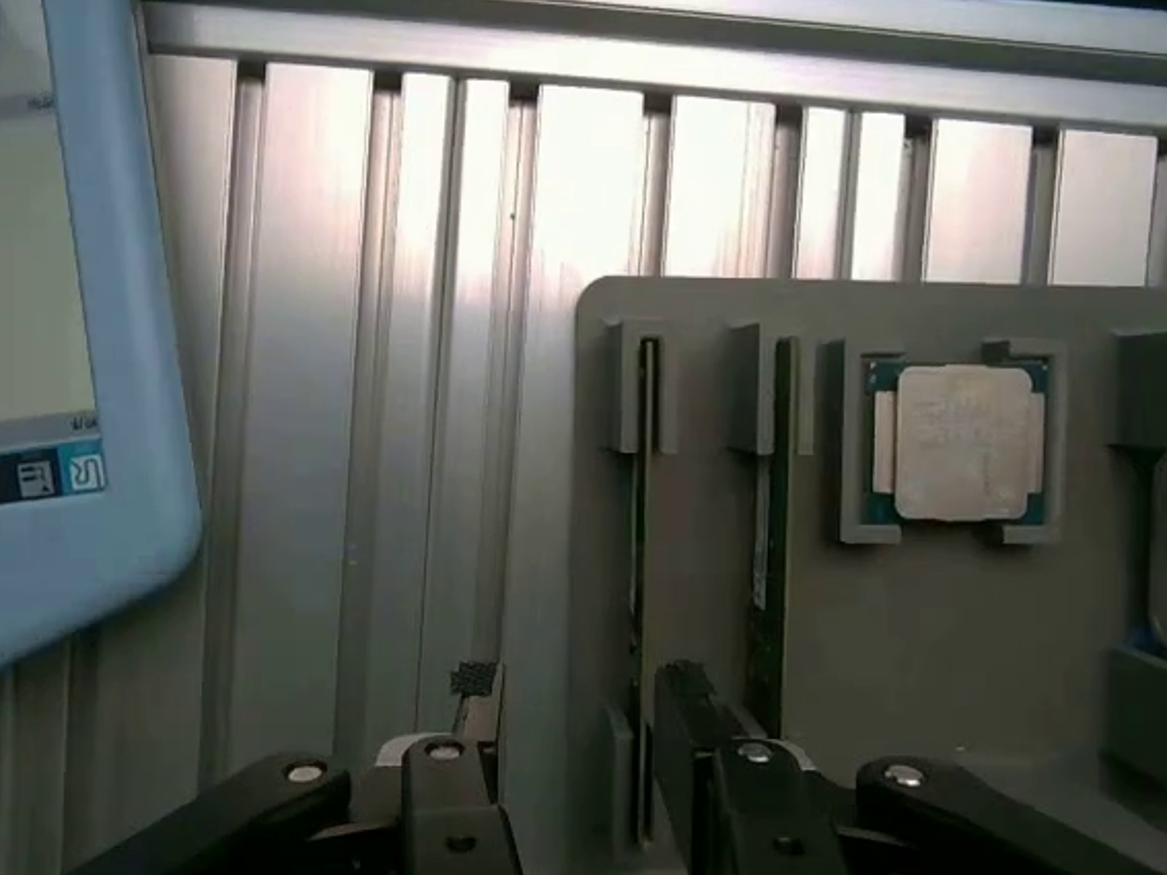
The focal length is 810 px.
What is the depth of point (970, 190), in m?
0.24
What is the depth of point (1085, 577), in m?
0.24
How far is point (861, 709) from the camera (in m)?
0.24
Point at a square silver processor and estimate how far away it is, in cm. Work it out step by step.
Location: (970, 421)
Opposite edges: (968, 365), (968, 521)
Apparent size = 521 − 365 = 156 px
Real size ≈ 4.4 cm
Depth = focal length × real size / apparent size = 810 × 4.4 / 156 = 22.8 cm
